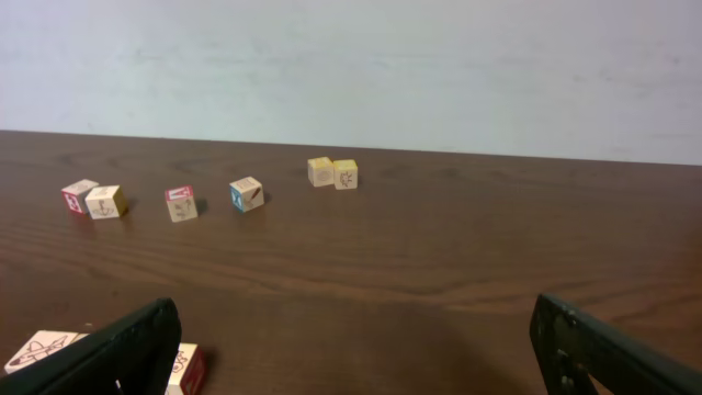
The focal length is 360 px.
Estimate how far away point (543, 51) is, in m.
0.49
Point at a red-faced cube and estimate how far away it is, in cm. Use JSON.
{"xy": [77, 191], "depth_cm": 42.0}
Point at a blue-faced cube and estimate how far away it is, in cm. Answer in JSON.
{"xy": [247, 188], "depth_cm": 42.4}
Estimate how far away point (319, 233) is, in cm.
40.1
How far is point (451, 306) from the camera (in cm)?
31.3
